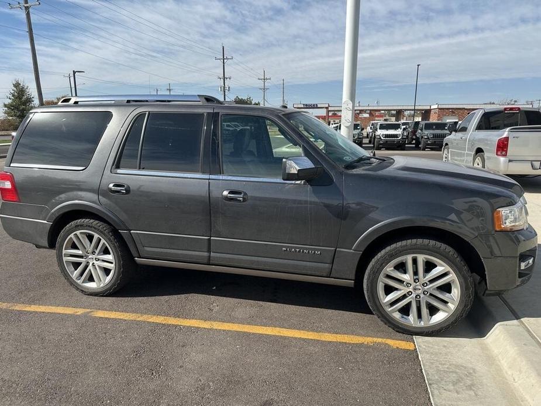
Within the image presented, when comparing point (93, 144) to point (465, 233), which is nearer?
point (465, 233)

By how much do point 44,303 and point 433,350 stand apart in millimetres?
3492

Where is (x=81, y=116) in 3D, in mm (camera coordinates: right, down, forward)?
(-1847, -849, 3795)

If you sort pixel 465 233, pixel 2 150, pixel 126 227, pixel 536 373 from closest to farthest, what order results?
1. pixel 536 373
2. pixel 465 233
3. pixel 126 227
4. pixel 2 150

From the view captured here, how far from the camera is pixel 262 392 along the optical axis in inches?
98.1

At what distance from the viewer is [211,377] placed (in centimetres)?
264

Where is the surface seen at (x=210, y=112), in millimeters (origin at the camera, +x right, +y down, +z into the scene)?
(-532, -812, 3465)

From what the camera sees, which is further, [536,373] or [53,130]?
[53,130]

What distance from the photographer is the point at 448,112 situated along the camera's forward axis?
57625 mm

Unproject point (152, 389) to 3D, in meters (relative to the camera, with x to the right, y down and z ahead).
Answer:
(-0.76, 1.21, 2.51)

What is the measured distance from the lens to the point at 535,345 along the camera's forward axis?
9.02 ft

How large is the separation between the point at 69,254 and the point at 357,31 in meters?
7.63

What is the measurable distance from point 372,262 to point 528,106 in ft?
29.7

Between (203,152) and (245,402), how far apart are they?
2.00 m

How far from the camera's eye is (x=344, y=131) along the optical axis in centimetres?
917

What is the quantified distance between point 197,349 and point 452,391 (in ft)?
5.87

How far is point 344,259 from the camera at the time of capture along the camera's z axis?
314 cm

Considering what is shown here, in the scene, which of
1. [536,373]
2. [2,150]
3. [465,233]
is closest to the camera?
[536,373]

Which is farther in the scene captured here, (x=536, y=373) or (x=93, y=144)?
(x=93, y=144)

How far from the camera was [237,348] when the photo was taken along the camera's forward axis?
2.98m

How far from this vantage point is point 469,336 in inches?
123

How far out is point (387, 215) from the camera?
9.70 ft

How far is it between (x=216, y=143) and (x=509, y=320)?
9.26 feet
